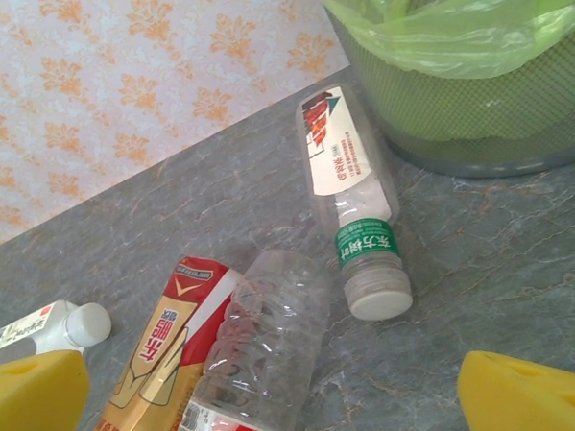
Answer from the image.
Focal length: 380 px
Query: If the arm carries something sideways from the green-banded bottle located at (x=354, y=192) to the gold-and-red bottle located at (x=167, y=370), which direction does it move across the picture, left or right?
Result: Left
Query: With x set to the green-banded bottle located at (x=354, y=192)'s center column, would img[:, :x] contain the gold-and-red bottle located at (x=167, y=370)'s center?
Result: Yes
